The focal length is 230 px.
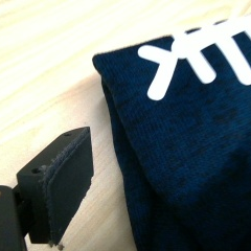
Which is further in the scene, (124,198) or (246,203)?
(124,198)

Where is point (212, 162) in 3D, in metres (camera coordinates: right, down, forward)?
(0.046, 0.019, 0.113)

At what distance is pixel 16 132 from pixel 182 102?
104 millimetres

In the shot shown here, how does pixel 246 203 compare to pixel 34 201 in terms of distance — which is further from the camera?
pixel 246 203

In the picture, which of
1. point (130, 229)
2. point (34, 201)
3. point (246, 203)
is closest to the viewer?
point (34, 201)

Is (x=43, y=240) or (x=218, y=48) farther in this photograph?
(x=218, y=48)

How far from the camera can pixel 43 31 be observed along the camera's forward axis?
190mm

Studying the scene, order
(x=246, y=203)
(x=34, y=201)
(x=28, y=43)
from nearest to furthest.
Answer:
(x=34, y=201)
(x=246, y=203)
(x=28, y=43)

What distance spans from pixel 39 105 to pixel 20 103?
1.2cm

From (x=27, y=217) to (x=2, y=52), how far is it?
149mm

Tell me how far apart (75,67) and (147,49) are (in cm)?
6.3

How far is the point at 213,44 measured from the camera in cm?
13.2

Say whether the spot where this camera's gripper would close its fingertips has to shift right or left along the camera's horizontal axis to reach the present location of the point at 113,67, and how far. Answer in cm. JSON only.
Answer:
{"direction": "left", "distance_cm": 3.4}

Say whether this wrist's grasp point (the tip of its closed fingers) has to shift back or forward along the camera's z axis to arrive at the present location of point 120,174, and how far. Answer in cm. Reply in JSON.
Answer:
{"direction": "forward", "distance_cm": 3.3}

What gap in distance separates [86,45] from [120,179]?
4.30 inches

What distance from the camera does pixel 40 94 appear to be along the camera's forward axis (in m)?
0.165

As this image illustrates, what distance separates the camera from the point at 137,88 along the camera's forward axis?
13.2 centimetres

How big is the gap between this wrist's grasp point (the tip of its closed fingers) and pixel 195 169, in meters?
0.018

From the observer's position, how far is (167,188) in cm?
11.4

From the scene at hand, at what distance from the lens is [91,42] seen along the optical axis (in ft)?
0.615

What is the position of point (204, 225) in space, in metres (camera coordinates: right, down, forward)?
(0.040, 0.051, 0.110)

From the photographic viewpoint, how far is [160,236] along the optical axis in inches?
4.66

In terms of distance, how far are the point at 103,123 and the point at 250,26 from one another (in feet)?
0.374

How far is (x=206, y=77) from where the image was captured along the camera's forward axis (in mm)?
127

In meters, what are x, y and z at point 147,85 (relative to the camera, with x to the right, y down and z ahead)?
(0.013, -0.023, 0.132)

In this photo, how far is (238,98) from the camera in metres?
0.121

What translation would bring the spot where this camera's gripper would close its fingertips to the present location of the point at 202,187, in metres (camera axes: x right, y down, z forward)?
(0.012, 0.024, 0.001)
